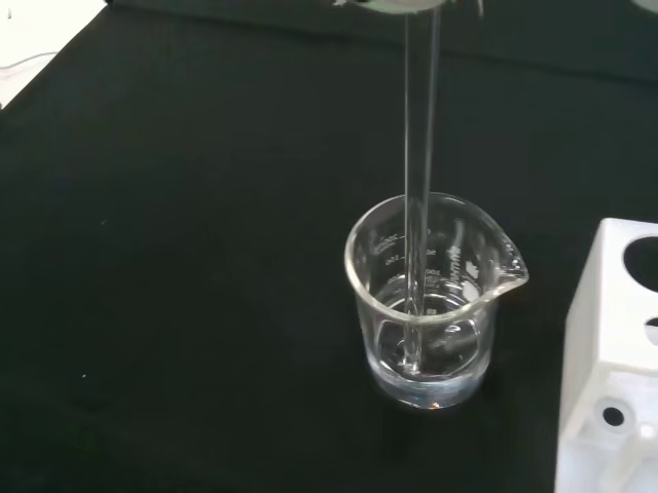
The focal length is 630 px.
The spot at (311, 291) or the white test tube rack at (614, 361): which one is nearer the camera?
The white test tube rack at (614, 361).
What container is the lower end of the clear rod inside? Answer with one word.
Beaker
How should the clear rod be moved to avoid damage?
Slowly, without hitting the sides.
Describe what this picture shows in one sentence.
A clear rod extends down into a glass beaker on a black surface, with part of a white rack with round holes at the right.
